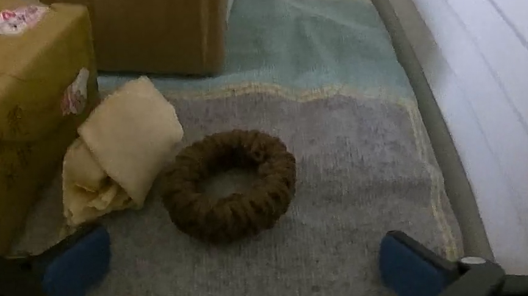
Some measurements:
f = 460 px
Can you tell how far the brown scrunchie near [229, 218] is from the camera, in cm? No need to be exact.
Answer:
about 14cm
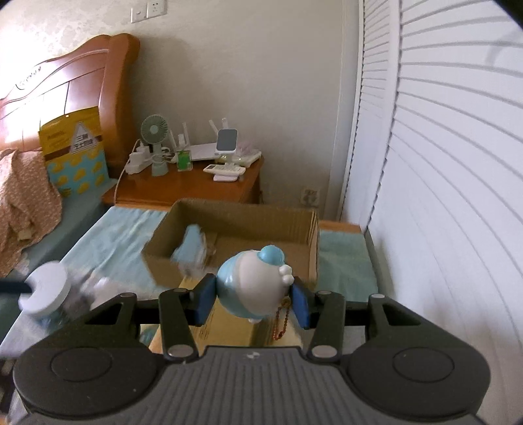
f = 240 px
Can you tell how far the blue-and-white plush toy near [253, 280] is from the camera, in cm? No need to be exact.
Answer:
about 12cm
